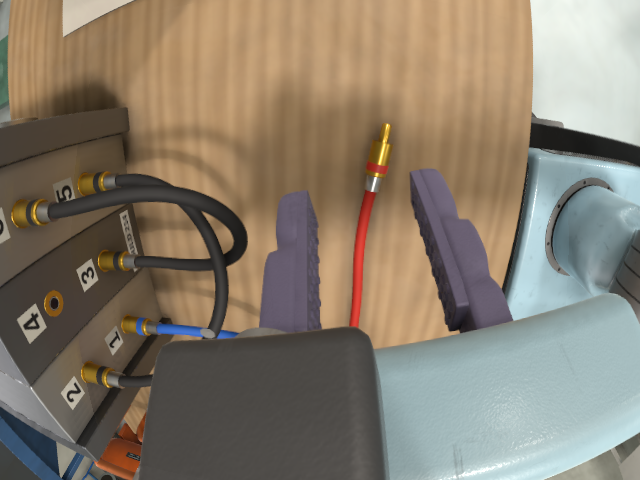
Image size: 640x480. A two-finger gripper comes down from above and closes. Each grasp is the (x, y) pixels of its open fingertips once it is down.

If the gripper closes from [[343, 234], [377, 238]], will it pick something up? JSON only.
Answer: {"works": true}

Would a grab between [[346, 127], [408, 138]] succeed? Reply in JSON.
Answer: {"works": false, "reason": "off_balance"}

